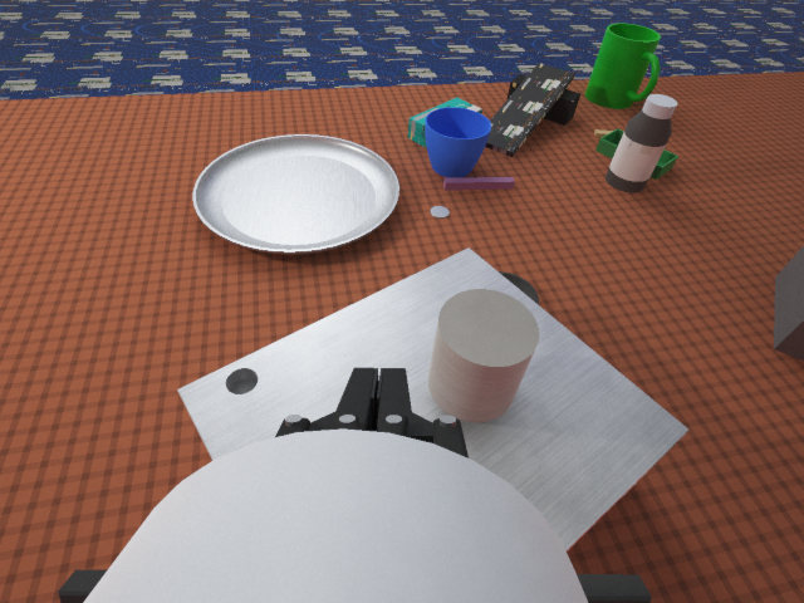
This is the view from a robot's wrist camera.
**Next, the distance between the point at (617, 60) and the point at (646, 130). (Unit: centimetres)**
22.1 cm

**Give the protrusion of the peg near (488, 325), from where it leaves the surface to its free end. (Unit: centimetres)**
5.3 cm

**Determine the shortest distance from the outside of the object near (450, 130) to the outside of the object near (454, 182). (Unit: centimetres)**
1.0 cm

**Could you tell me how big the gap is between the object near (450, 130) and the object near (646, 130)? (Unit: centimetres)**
14.8 cm

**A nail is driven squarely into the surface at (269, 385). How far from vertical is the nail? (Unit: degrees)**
0°

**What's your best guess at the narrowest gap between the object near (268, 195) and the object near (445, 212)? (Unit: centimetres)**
3.7 cm

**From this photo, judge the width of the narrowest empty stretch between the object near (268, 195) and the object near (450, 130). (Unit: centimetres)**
4.9 cm

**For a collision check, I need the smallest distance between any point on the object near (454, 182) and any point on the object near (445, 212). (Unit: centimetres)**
3.3 cm

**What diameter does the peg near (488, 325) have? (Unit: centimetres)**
5.1 cm

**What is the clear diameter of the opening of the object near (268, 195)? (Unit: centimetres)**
20.4 cm

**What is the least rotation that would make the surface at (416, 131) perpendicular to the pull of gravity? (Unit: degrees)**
89°

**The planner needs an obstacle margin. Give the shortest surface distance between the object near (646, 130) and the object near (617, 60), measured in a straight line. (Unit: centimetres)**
15.3 cm

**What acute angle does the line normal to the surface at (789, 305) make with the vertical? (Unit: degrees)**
90°

